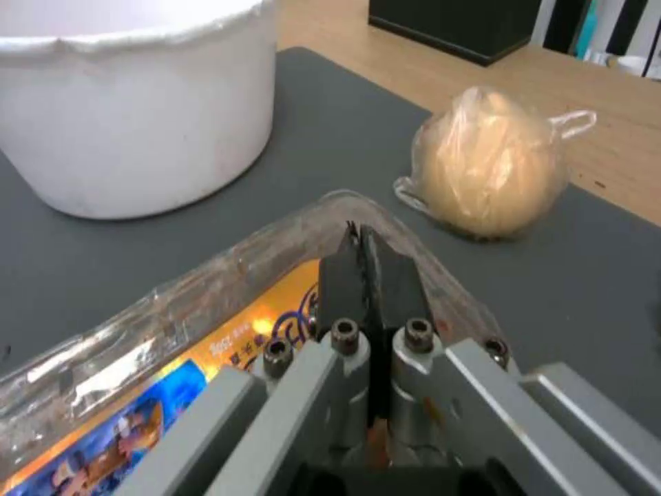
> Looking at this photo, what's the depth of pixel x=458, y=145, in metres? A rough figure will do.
around 0.19 m
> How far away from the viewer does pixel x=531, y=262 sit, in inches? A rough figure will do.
around 8 in
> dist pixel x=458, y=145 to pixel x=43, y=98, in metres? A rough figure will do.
around 0.22 m
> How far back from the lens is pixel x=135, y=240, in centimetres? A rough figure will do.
around 21 cm
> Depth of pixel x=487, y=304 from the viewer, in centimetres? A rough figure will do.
around 18 cm
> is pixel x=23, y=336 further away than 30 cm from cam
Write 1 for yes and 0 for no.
0
